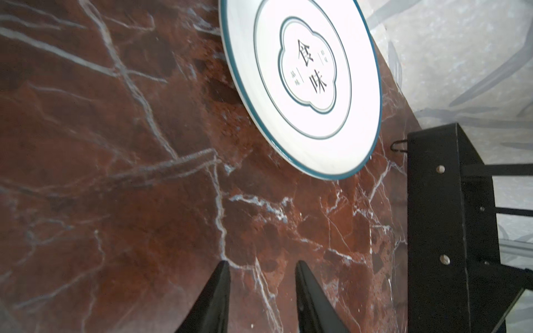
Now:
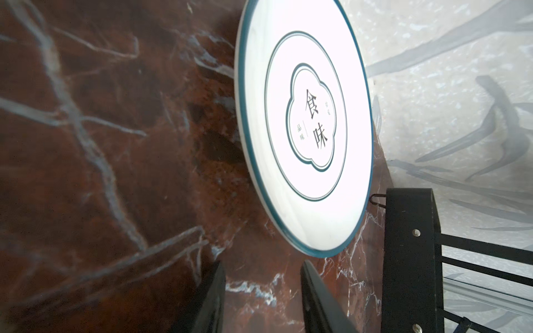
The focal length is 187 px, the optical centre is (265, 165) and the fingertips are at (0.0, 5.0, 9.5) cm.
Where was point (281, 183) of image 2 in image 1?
[280, 122]
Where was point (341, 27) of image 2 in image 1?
out of view
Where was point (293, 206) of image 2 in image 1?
[295, 141]
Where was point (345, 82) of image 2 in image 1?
[342, 31]
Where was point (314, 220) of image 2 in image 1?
[319, 153]
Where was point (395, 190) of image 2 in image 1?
[417, 133]
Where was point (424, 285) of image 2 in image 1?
[450, 218]
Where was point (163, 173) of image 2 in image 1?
[182, 109]
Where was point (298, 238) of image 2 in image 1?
[302, 163]
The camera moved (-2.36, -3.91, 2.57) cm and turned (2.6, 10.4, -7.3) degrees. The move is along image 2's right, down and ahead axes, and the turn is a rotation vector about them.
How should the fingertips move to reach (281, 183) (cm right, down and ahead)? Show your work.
In image 1: (280, 122)
Lens distortion: small, but non-square pixels can throw off triangulation
Depth by eye ≈ 12.8 cm
Right of the camera = (x - centre x) × depth / focal length = (281 - 265) × 12.8 / 187 = 1.1 cm
Down from the camera = (y - centre y) × depth / focal length = (183 - 165) × 12.8 / 187 = 1.2 cm
From the fingertips = (right, down, depth) - fingertips = (1.1, 1.2, 12.8) - (0.0, 5.0, 9.5) = (1.1, -3.8, 3.3) cm
Between the fingers? no
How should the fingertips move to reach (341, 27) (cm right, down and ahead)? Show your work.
In image 1: out of view, so can't triangulate
Depth by eye ≈ 18.0 cm
Right of the camera ≈ 7.4 cm
Down from the camera ≈ -12.5 cm
From the fingertips = (right, down, depth) - fingertips = (7.4, -12.5, 18.0) - (0.0, 5.0, 9.5) = (7.4, -17.5, 8.5) cm
Between the fingers? no
